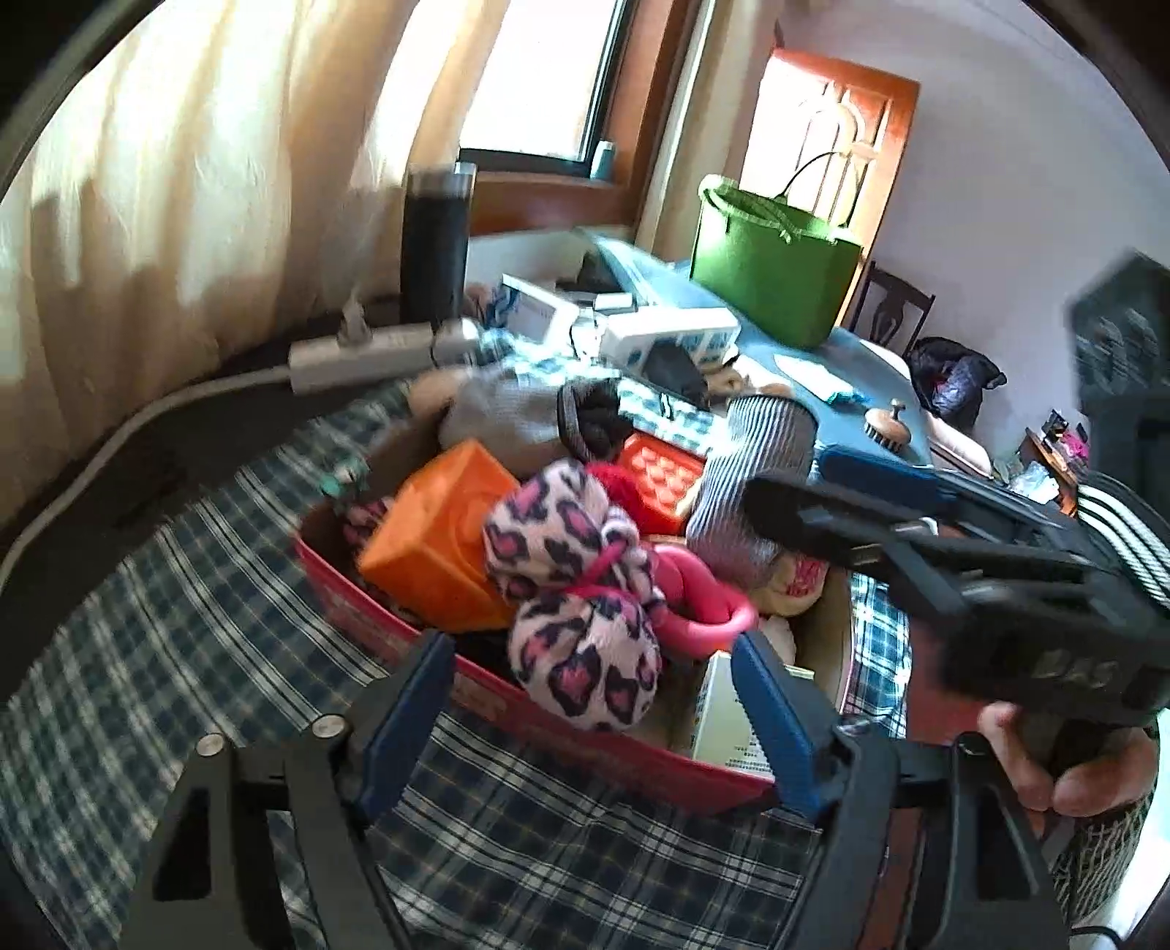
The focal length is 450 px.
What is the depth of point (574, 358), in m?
0.450
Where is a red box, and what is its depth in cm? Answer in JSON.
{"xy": [696, 786], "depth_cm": 14.1}
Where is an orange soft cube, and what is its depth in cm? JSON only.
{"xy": [424, 555], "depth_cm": 14.6}
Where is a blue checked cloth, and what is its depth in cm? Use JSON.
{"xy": [505, 849], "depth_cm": 14.1}
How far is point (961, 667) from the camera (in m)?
0.056
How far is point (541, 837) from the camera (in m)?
0.148
